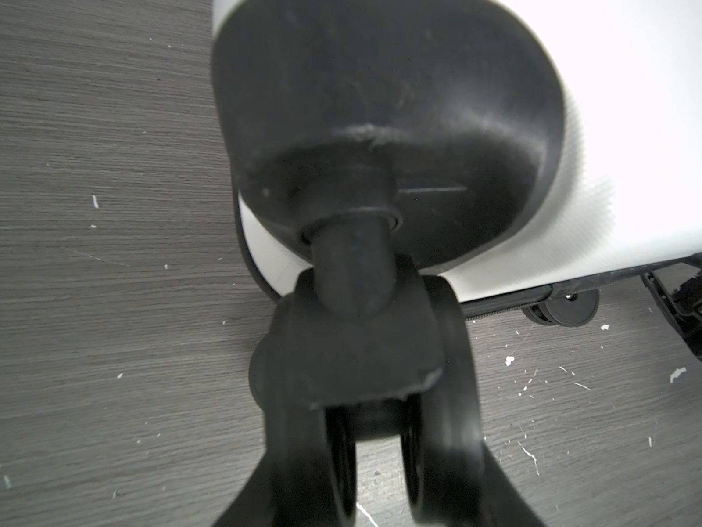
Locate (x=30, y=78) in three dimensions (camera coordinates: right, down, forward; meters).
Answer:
(-0.248, -0.135, 0.244)

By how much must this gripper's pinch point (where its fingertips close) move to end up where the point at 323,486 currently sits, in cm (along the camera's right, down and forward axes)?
(-1.1, -0.9, -3.9)

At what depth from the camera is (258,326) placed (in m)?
0.239

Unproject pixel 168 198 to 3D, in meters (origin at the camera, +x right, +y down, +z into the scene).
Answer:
(-0.145, -0.050, 0.246)

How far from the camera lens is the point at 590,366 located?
298mm

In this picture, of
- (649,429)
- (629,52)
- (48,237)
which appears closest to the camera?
(629,52)

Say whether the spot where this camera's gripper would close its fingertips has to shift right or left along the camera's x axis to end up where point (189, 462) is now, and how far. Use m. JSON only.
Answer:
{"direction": "left", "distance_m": 0.115}

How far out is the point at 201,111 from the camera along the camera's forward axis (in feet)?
0.879

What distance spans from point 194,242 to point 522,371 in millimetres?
315

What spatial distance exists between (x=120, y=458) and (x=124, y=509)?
0.028 meters

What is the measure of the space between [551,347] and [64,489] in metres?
0.396

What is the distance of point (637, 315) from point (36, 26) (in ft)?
2.124

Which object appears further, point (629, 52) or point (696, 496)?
point (696, 496)

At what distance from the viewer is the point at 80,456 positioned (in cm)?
20.3

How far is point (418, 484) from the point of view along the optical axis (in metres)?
0.062

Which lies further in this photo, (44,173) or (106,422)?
(44,173)

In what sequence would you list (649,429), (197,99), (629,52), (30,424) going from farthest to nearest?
1. (649,429)
2. (197,99)
3. (30,424)
4. (629,52)

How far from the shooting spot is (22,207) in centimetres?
22.5

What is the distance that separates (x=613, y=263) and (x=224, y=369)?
23.6 centimetres

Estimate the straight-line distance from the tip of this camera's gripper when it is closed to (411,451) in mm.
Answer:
29

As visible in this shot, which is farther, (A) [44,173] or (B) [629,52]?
(A) [44,173]

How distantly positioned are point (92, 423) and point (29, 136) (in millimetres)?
200

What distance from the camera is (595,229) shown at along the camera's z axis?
0.067 meters

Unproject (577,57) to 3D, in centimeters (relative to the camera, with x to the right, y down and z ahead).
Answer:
(4.8, -4.1, 5.8)

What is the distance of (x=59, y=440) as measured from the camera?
202 millimetres

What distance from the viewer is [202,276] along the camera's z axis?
239 millimetres

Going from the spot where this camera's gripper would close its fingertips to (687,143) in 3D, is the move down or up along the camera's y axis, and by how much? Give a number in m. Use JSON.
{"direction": "up", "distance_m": 0.073}
